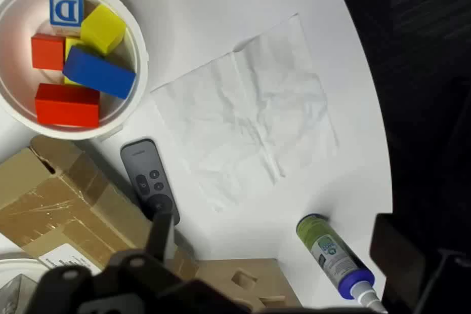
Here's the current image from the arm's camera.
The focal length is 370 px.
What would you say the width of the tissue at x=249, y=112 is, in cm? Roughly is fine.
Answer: 21 centimetres.
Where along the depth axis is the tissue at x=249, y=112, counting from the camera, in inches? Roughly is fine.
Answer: 19 inches.
